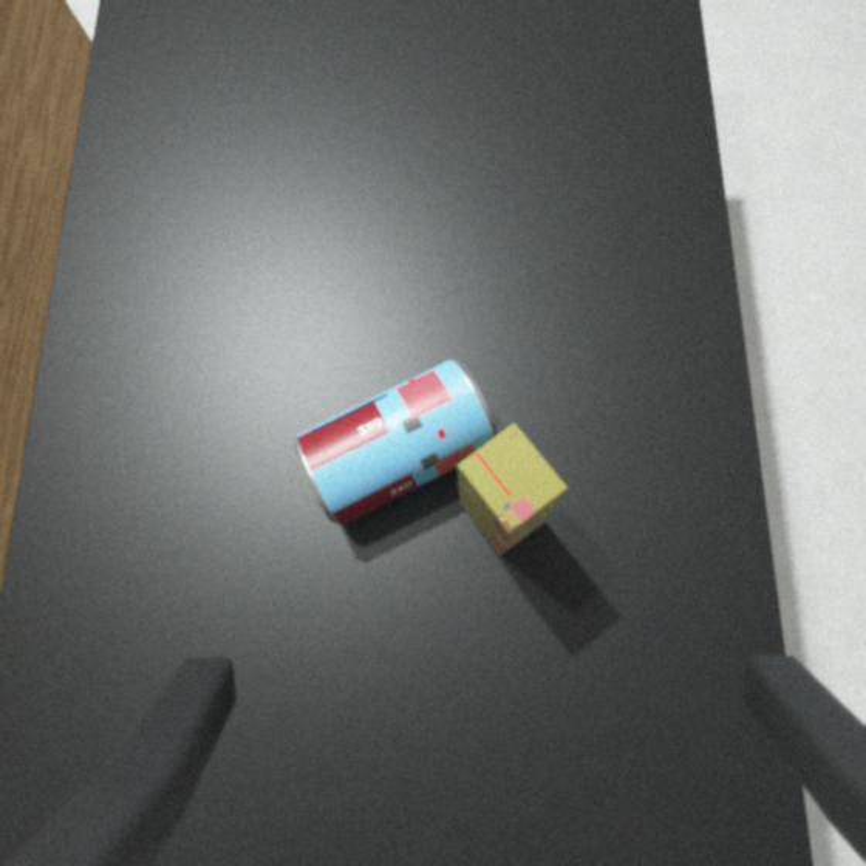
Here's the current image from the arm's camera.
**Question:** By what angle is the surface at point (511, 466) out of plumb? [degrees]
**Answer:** 90 deg

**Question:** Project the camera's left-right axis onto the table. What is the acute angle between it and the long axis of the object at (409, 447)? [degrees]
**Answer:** 27 deg

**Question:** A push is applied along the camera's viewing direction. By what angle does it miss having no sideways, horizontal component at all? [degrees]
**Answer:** 16 deg

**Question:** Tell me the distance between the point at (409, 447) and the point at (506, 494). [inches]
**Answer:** 4 inches

